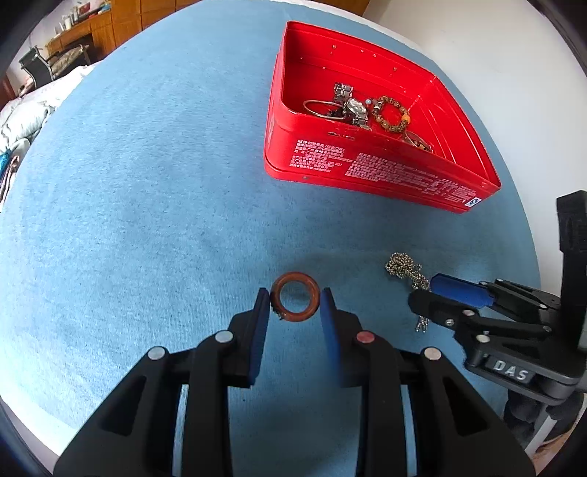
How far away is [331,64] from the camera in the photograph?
0.253 meters

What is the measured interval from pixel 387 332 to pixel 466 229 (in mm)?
173

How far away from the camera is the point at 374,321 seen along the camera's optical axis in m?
0.151

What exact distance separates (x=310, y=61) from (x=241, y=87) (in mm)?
131

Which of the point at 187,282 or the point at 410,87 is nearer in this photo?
the point at 187,282

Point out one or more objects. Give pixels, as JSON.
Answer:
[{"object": "brown ring", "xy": [295, 302]}]

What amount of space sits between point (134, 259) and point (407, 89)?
0.427 metres

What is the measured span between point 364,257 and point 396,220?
53 millimetres

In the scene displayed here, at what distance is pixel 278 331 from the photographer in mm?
134

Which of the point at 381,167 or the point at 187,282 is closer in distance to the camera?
the point at 187,282

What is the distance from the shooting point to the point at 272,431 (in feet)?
0.354

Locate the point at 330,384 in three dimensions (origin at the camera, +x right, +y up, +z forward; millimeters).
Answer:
(24, -97, 128)

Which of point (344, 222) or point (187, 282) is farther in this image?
point (344, 222)

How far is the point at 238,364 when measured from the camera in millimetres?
68

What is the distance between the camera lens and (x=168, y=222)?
141 millimetres

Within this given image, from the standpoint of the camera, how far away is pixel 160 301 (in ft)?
0.400

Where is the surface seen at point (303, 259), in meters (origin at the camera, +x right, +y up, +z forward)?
(0.006, -0.013, 0.155)

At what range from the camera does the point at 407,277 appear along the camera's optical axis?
6.69 inches
